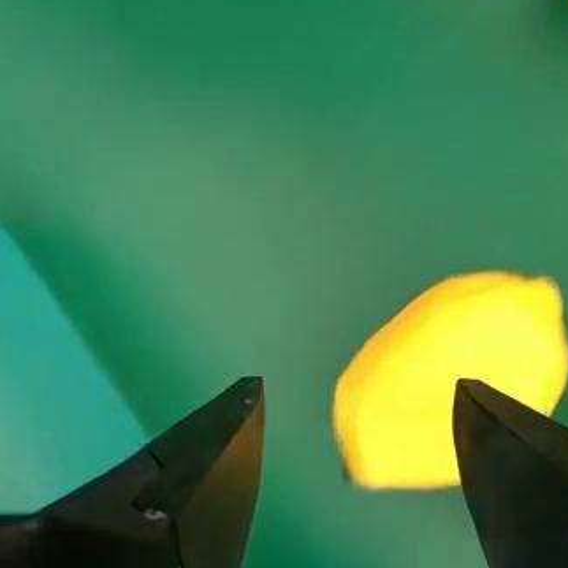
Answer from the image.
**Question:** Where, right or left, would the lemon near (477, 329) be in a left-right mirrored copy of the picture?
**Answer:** left

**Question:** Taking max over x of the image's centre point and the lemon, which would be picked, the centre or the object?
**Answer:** the object

